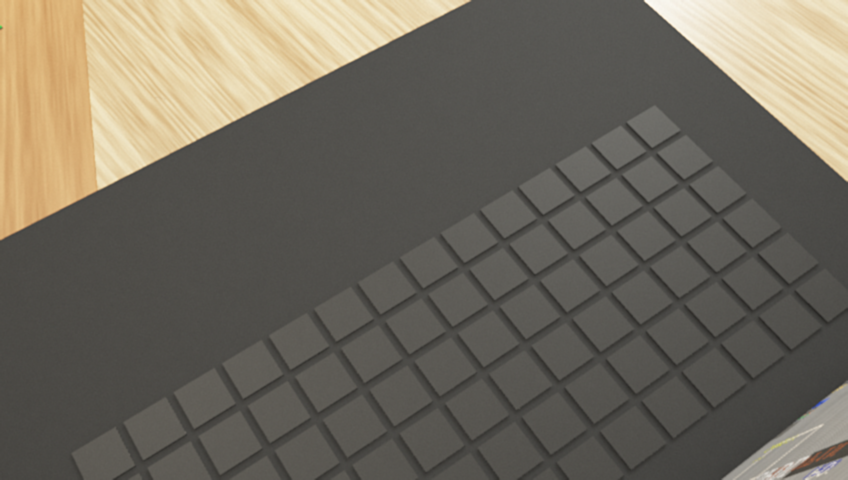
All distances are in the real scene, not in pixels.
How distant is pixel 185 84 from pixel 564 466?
23.6 centimetres

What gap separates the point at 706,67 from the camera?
0.373m

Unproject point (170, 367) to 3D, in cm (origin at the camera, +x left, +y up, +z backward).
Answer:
(9.0, -4.5, -30.4)

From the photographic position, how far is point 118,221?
0.334 m

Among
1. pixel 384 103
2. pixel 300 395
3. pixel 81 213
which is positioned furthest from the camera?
pixel 384 103

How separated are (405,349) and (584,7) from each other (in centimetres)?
18.7

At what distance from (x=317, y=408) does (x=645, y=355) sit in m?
0.118

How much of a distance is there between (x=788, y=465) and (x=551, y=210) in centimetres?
14.8

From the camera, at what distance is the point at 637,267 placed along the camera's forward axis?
324 millimetres

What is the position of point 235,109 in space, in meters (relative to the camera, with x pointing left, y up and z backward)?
(0.084, 0.058, -0.379)

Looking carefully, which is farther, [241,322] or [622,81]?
[622,81]

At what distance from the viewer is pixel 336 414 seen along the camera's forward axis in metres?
0.294

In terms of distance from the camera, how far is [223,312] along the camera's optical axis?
1.033 ft

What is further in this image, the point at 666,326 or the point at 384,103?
the point at 384,103

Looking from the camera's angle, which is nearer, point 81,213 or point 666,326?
point 666,326

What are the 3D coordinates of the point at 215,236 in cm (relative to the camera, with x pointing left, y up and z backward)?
(8.1, 0.1, -33.1)

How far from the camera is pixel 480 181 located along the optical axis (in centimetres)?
34.4

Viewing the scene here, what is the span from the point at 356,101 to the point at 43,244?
0.451 feet

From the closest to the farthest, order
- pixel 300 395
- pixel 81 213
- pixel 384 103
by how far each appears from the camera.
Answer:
pixel 300 395 < pixel 81 213 < pixel 384 103

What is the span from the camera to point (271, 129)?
0.357m

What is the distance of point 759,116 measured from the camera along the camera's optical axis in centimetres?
36.0

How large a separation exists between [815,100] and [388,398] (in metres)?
0.237

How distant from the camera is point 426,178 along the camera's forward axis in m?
0.344
